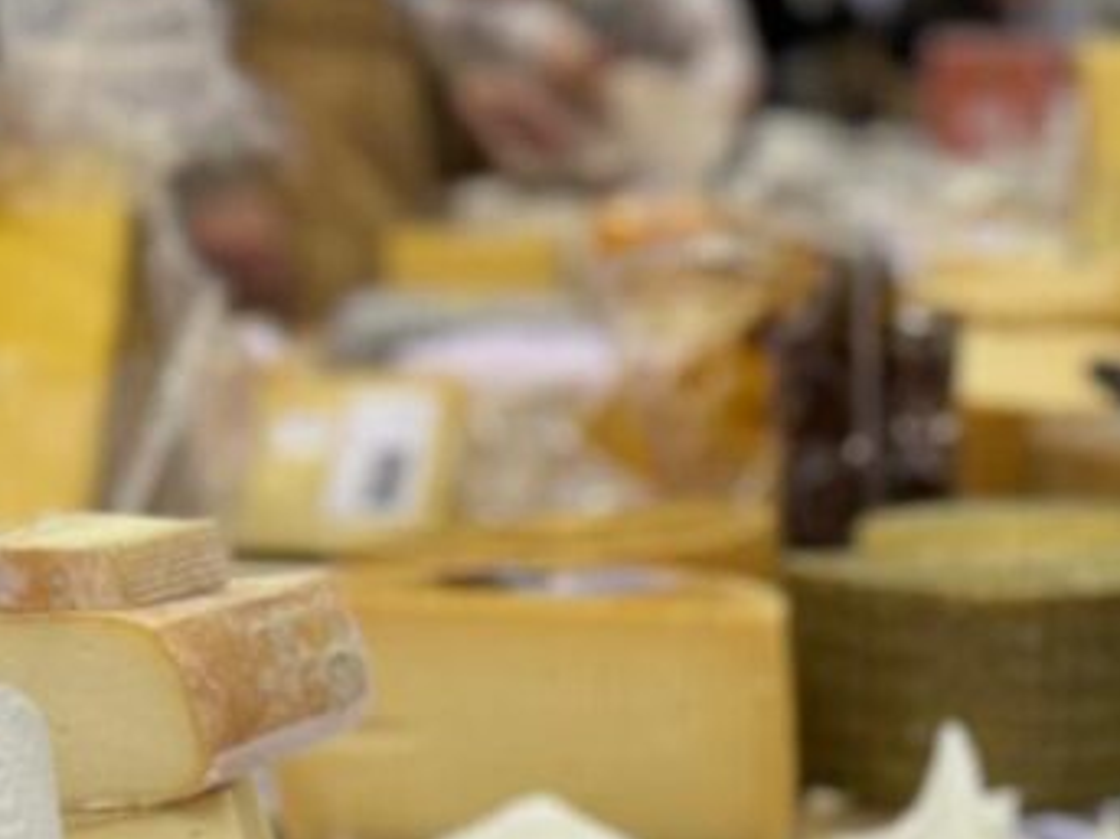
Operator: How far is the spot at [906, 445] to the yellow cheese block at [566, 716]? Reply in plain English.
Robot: ~1.2 ft
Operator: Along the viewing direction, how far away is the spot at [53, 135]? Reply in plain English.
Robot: It's roughly 5.6 ft from the lens.
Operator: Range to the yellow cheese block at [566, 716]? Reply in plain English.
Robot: Somewhere near 4.9 ft.
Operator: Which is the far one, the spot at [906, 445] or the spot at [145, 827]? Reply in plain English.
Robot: the spot at [906, 445]
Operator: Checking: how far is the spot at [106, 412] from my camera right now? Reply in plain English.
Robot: The depth is 5.4 ft.
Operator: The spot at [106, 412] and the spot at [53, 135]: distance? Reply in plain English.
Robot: ~0.5 ft
